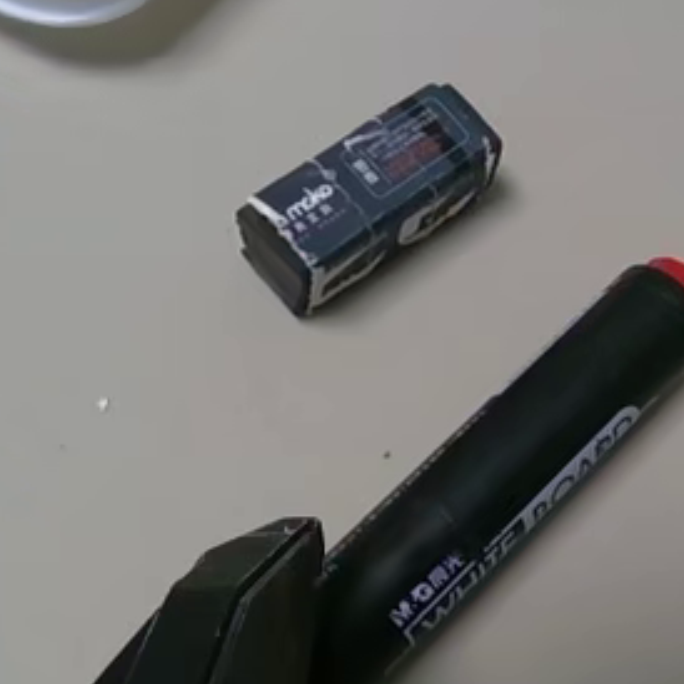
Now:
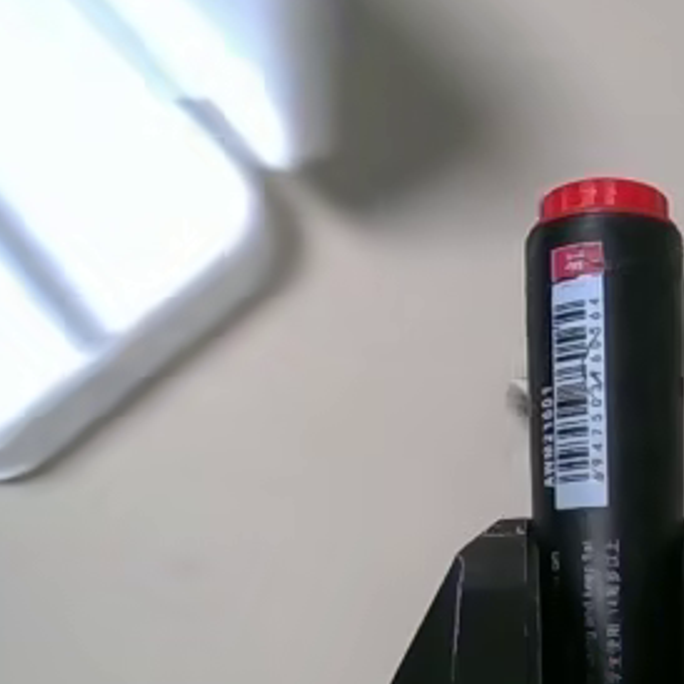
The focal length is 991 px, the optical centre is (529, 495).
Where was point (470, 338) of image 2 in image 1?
[158, 153]
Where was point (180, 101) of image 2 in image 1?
out of view
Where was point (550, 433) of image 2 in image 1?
moved
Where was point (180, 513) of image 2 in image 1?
out of view
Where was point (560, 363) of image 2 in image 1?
moved
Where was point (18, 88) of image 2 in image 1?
out of view
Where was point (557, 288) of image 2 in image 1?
moved
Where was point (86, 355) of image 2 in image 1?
out of view
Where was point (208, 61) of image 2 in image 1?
out of view
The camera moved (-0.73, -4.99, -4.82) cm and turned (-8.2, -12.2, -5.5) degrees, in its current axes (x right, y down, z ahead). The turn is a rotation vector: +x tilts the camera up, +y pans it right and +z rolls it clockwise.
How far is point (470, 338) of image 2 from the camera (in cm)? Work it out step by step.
In image 1: (158, 153)
Lens distortion: small
Without the rotation = (158, 153) rotated by (8.2, 12.2, 5.5) degrees = (409, -17)
Shift in y = -17 - 338 = -355 px
Pixels from centre = -17 - 495 = -512 px
Depth = (focal length · move down - pixels from centre · move ahead) / shift = (991 · (-4.99) - (-512) · (-4.82)) / (-355) = (-4945.09 - 2467.84) / (-355) = -7412.93 / (-355) = 20.9 cm
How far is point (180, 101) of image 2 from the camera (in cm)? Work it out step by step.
In image 1: out of view, so can't triangulate
Depth by eye ≈ 21.0 cm
